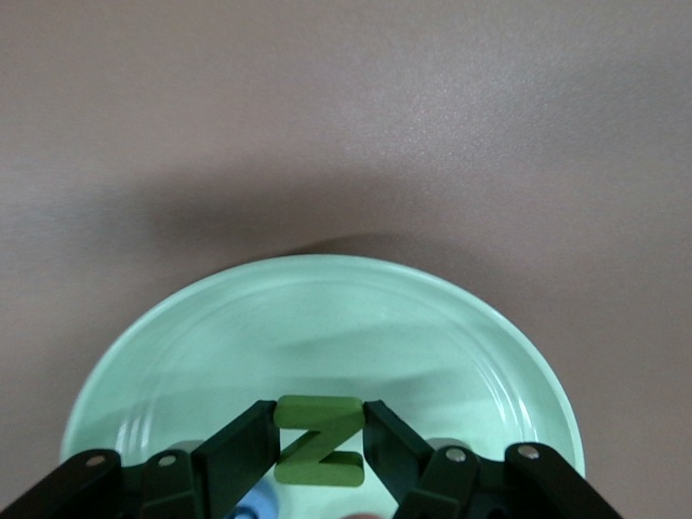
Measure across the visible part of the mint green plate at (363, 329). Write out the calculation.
Actual size ~ 15.9 cm
Opposite edges: (103, 357), (547, 366)
Size in pixels = sqrt((547 - 103)**2 + (366 - 357)**2) = 444 px
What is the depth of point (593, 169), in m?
0.160
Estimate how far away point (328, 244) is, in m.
0.167
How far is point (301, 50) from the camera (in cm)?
15.2
